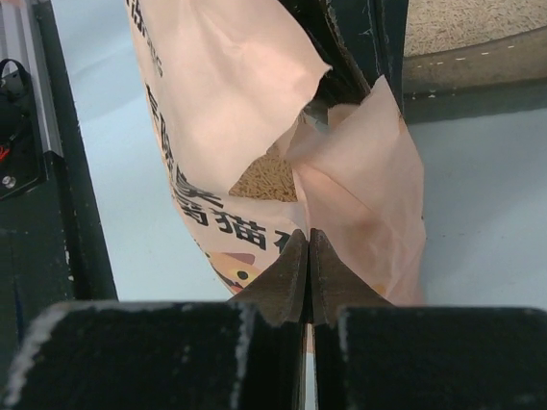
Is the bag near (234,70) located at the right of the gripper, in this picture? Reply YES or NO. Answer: NO
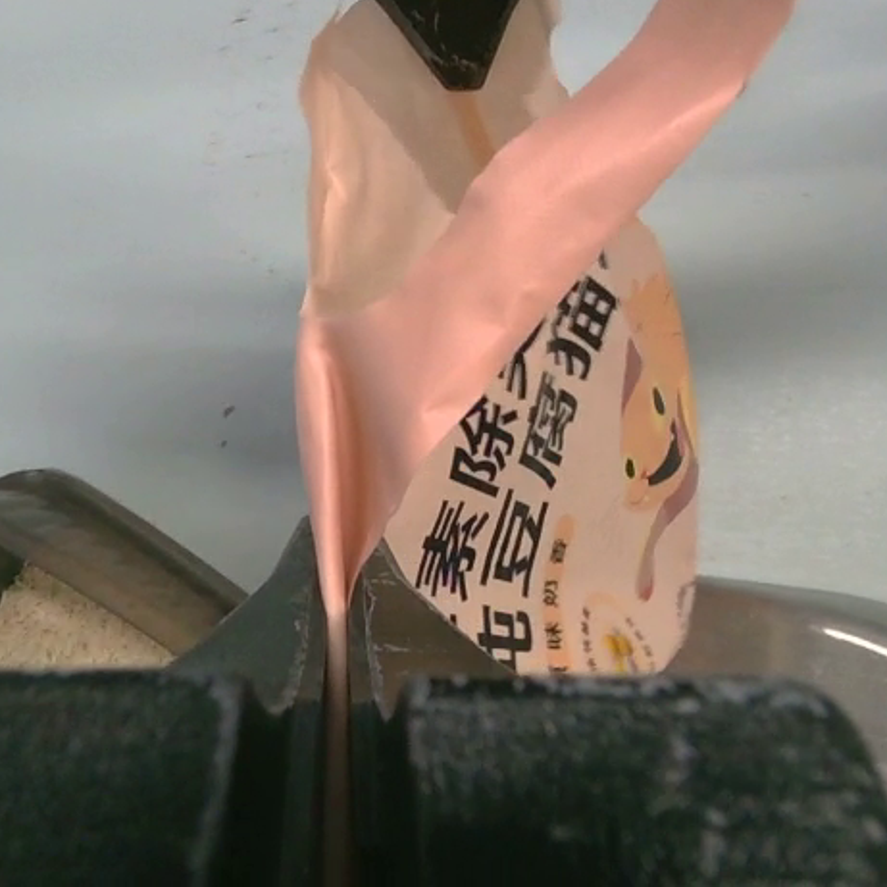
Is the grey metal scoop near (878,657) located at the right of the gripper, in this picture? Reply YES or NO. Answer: YES
